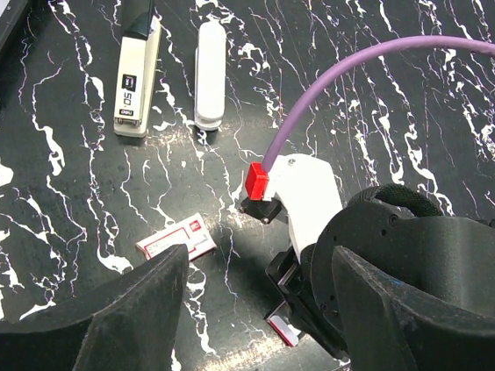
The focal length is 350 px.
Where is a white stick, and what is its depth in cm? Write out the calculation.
Position in the image: (210, 74)
Opposite edges: (209, 130), (211, 21)
Size in the image = √((211 - 209)² + (130 - 21)²) = 109 px
Actual size ≈ 11.2 cm
Distance = focal length · actual size / size in the image = 350 · 11.2 / 109 = 36.0 cm
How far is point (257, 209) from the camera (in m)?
0.241
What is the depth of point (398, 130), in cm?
45.7
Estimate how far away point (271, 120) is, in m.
0.410
